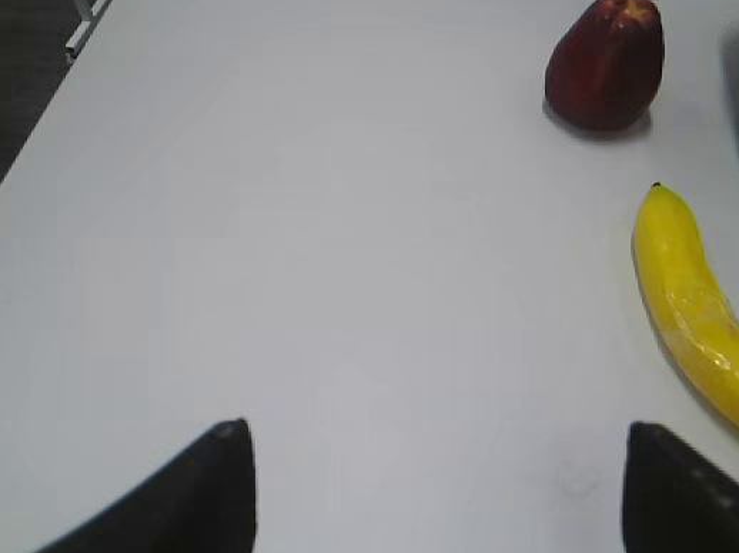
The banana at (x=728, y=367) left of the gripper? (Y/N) N
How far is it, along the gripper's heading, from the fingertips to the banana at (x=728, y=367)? 8.9 inches
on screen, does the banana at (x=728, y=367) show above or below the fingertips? above
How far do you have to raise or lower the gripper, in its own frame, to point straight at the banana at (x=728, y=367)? down 3.7 inches
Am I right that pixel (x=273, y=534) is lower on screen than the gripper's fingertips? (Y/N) Y
